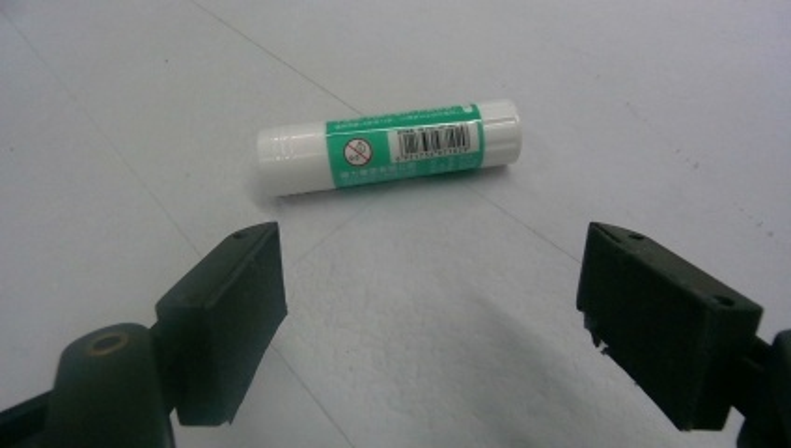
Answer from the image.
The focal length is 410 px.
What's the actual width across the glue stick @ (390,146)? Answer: 0.025 meters
